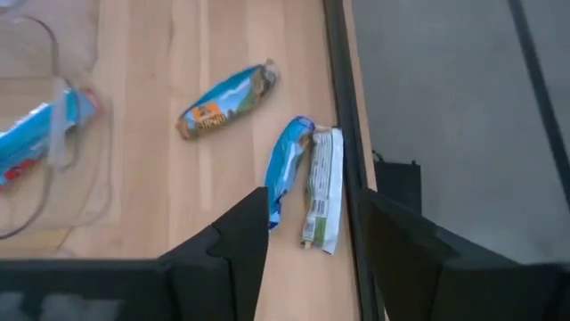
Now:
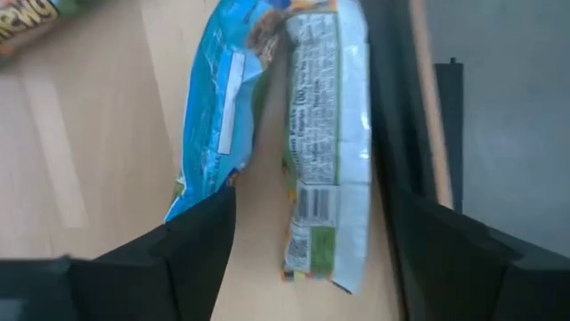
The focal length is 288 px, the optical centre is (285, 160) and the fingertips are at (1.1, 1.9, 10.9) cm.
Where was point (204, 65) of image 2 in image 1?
[280, 147]
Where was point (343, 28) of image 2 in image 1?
[334, 140]
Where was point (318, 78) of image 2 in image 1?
[323, 157]
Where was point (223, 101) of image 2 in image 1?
[286, 161]
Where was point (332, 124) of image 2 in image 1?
[328, 174]
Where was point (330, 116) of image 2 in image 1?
[327, 171]
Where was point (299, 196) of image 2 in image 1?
[312, 203]
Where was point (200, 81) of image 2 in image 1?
[277, 153]
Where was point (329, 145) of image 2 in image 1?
[326, 183]
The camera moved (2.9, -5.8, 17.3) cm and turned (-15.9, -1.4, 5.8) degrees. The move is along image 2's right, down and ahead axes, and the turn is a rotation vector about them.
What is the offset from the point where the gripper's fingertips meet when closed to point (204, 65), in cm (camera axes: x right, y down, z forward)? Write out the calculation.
Same point in image 1: (280, 147)
Lens distortion: small
Without the rotation = (280, 147) rotated by (15.9, 1.4, -5.8) degrees = (281, 64)
Disparity in x = 281 - 204 = 77 px
Pixels from centre = 281 - 285 = -4 px
Depth = (focal length * move right - pixels from centre * move ahead) / disparity = (288 * 2.9 - (-4) * 17.3) / 77 = (835.2 - (-69.2)) / 77 = 904.4 / 77 = 11.7 cm
Right of the camera = (x - centre x) * depth / focal length = (204 - 285) * 11.7 / 288 = -3.3 cm
Down from the camera = (y - centre y) * depth / focal length = (65 - 160) * 11.7 / 288 = -3.9 cm
Offset = (right, down, depth) - fingertips = (-3.3, -3.9, 11.7) - (1.1, 1.9, 10.9) = (-4.4, -5.8, 0.8) cm
Between the fingers? no
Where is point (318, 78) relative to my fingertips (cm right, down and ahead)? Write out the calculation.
Same point in image 1: (323, 157)
Lens distortion: small
Without the rotation = (323, 157) rotated by (15.9, 1.4, -5.8) degrees = (327, 70)
Disparity in x = 327 - 318 = 9 px, too small to triangulate
Estimated depth ~ 11.9 cm
Right of the camera = (x - centre x) * depth / focal length = (318 - 285) * 11.9 / 288 = 1.4 cm
Down from the camera = (y - centre y) * depth / focal length = (78 - 160) * 11.9 / 288 = -3.4 cm
Offset = (right, down, depth) - fingertips = (1.4, -3.4, 11.9) - (1.1, 1.9, 10.9) = (0.3, -5.3, 1.0) cm
Between the fingers? no
